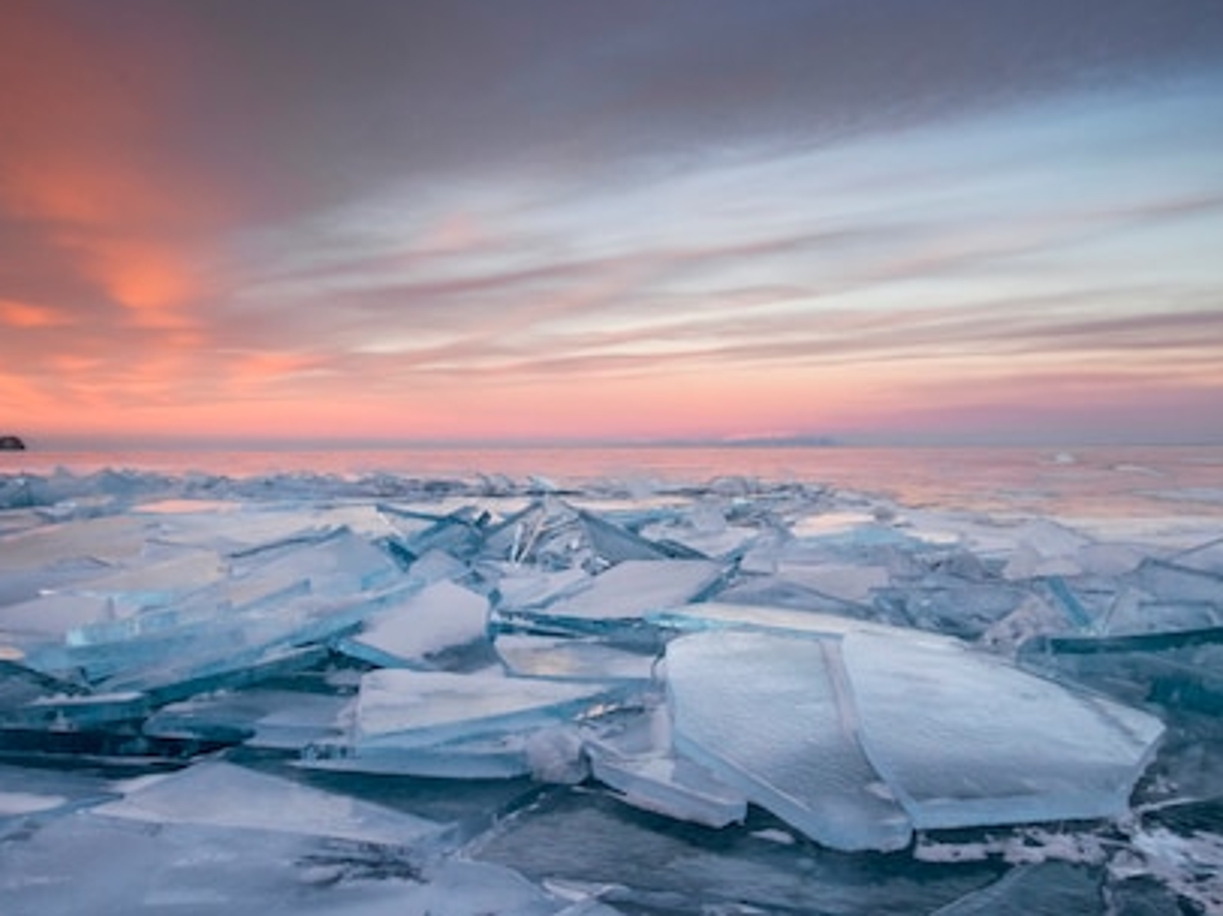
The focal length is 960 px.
The camera sees the tilted ice slab near (893, 730) at a depth of 2.2 m.
From the camera's viewpoint, the farther of pixel (429, 739) and pixel (1113, 661) is pixel (1113, 661).
The estimated depth of the small ice fragment near (459, 706) from the camera is 2.3 m.
From the viewpoint of this photo, pixel (953, 836) is 1.9 m away.
